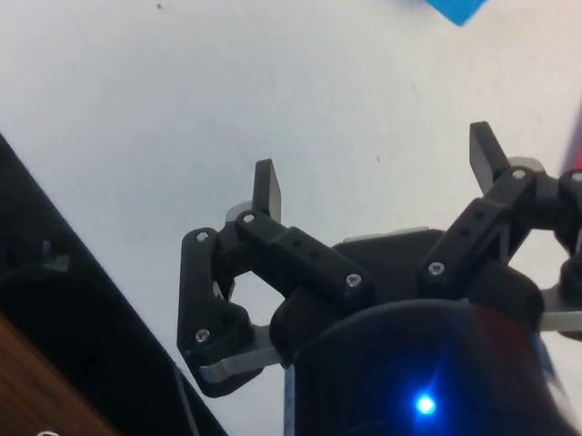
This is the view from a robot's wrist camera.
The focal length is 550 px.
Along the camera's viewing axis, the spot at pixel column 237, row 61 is 403 mm out.
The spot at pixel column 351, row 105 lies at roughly 427 mm from the camera.
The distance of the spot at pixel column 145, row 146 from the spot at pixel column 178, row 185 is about 47 mm.
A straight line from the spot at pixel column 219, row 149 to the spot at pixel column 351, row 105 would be 114 mm long.
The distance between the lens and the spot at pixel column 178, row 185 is 486 mm.
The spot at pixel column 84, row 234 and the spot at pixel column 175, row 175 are 123 mm apart.
